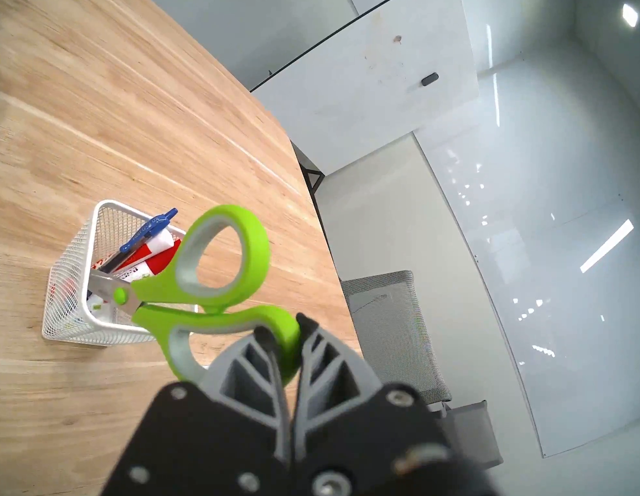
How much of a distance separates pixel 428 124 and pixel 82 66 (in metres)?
2.891

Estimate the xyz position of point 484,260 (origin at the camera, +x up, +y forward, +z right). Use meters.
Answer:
(-0.090, 2.357, 1.227)

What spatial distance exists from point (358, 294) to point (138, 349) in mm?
909

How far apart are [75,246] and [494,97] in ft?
10.401

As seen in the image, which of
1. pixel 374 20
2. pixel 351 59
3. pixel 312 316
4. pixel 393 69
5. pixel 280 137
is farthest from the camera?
pixel 393 69

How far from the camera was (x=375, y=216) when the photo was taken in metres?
2.820

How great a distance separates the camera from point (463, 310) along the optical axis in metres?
2.342

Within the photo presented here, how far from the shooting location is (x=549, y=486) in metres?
1.754

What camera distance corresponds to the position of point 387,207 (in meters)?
2.790

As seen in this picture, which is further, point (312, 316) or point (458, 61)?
point (458, 61)

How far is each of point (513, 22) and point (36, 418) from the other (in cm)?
324.5

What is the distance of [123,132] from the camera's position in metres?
0.391

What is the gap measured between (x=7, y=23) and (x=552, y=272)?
9.106 ft

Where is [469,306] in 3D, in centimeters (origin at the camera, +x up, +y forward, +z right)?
(-42.4, 233.1, 110.4)

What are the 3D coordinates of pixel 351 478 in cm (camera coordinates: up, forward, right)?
(-4.2, 5.4, 0.6)

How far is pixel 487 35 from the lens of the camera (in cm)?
226.5

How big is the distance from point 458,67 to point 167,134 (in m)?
2.382

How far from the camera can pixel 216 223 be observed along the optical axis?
0.121 metres

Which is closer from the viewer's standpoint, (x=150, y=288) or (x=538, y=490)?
(x=150, y=288)

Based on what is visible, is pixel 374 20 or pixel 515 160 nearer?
pixel 374 20

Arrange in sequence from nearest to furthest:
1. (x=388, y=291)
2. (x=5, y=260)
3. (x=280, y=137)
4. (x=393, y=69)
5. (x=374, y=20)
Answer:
1. (x=5, y=260)
2. (x=280, y=137)
3. (x=388, y=291)
4. (x=374, y=20)
5. (x=393, y=69)

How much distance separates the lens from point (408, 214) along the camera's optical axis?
8.851 ft

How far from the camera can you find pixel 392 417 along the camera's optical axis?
0.229ft
